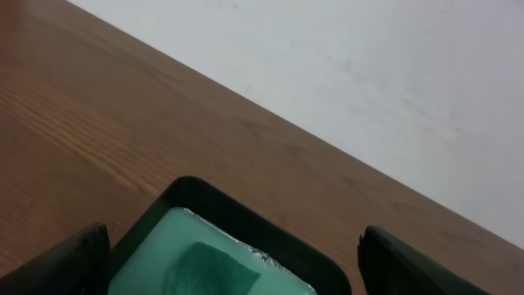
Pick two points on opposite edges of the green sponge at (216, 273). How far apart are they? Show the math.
True size ≈ 7.4 cm
Opposite edges: (168, 273), (258, 273)
Size in the image = 258 - 168 = 90 px
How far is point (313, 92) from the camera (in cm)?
59.4
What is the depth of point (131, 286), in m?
0.240
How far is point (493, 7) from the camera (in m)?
0.481
